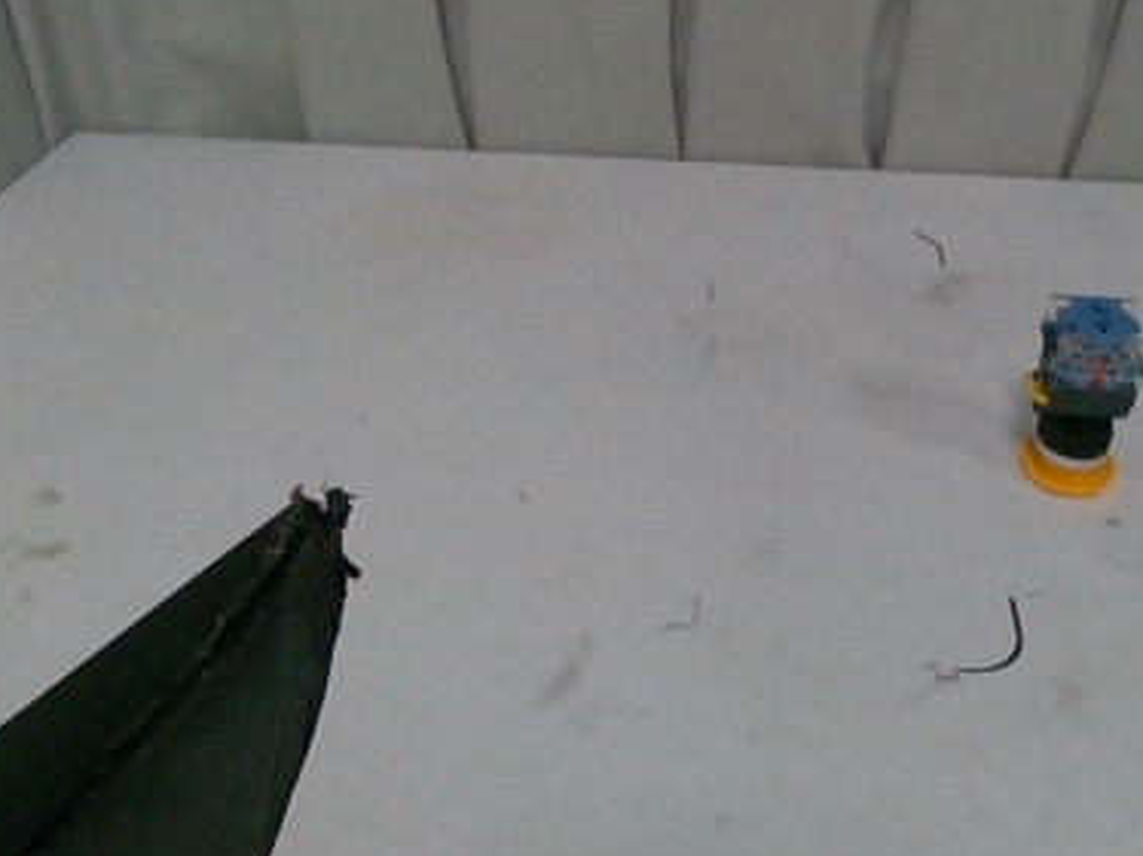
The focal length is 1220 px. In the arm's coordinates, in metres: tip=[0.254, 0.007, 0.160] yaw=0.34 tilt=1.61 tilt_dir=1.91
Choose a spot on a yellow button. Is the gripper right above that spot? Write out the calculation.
Yellow button: at (1083, 395)
Where the gripper would land: below the picture
Gap right in the picture ≈ 0.137 m
Gap up in the picture ≈ 0.300 m
Picture right, in the arm's axes = (cos(yaw), sin(yaw)) = (cos(0.34), sin(0.34)) = (0.943, 0.333)
Picture up, in the arm's axes = (-sin(yaw), cos(yaw)) = (-0.333, 0.943)
Move = gap right × picture right + gap up × picture up = 0.137 × (0.943, 0.333) + 0.300 × (-0.333, 0.943) = (0.029, 0.329) m
Target = tip + move = (0.254, 0.007) + (0.029, 0.329) = (0.283, 0.336) m
Distance to move = √(0.029² + 0.329²) = 0.330 m
Lined up (within 0.02 m)? 0.330 ≥ 0.02, so no
